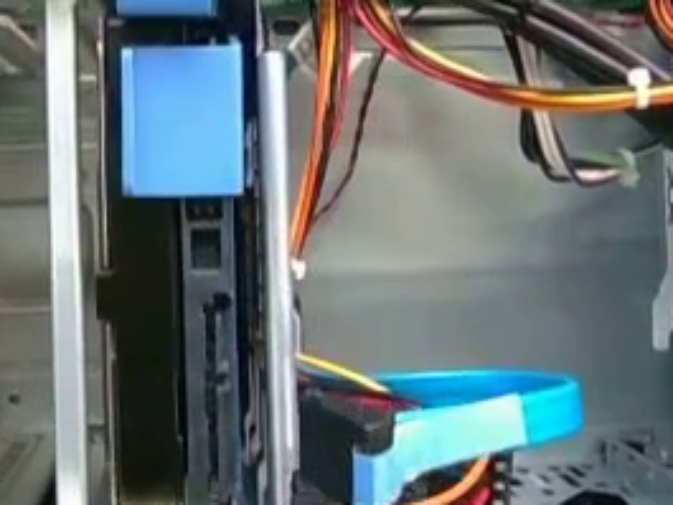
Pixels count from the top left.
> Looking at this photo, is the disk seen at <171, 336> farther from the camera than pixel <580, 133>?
No
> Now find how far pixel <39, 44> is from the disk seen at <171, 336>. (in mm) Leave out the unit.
104
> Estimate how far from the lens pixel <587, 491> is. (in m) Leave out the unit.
0.315
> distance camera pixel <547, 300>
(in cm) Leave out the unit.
34.8
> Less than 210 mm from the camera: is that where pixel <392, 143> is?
No
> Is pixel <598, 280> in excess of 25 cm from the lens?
Yes
